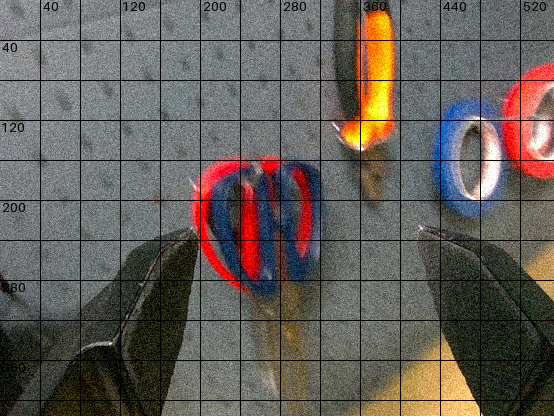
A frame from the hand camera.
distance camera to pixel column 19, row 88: 17.7cm
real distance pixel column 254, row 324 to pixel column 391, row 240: 14.7cm
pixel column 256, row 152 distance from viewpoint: 24.1cm
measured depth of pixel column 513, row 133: 32.3cm
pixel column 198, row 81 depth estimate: 21.4cm
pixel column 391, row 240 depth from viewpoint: 31.6cm
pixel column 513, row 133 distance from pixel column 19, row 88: 39.2cm
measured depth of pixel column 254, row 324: 26.8cm
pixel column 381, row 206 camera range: 30.2cm
